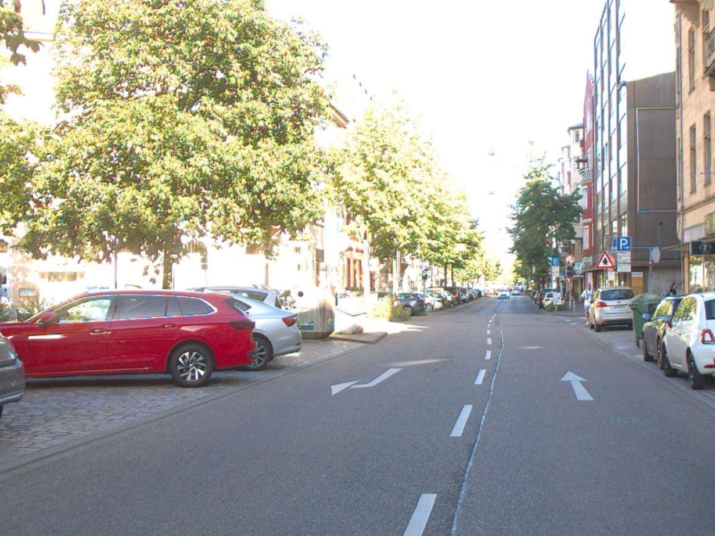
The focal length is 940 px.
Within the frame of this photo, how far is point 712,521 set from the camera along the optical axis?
20.2 feet

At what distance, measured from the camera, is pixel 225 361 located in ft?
49.8

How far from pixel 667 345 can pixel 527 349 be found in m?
8.38

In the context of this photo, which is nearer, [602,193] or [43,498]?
[43,498]

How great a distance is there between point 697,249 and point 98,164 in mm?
19984

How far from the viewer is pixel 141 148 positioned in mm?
21833

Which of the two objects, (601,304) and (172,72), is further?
(601,304)

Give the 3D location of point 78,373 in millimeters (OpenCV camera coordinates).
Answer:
(-4243, 1528, 14676)

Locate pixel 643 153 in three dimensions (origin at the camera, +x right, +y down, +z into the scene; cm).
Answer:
(1837, -701, 5916)

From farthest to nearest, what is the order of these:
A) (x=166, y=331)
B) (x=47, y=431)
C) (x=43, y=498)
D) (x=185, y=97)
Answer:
(x=185, y=97), (x=166, y=331), (x=47, y=431), (x=43, y=498)

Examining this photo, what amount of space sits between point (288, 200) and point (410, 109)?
38554mm

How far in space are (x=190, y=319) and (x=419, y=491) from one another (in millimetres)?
8619

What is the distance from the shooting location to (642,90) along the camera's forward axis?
194 feet

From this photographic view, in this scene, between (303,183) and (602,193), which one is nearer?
(303,183)

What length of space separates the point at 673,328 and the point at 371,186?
32.1 metres

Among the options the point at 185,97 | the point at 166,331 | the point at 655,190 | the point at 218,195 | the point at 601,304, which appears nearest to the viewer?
the point at 166,331

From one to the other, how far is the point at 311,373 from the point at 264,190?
21.9 ft

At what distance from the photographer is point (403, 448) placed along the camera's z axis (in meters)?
9.19

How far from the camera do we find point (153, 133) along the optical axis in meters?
23.1

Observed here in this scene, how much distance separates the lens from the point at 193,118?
23.2 meters

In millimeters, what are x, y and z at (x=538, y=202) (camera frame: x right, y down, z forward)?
(13875, -4811, 71301)

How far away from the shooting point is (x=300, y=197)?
23.9 meters

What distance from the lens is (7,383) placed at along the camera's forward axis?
9541 mm
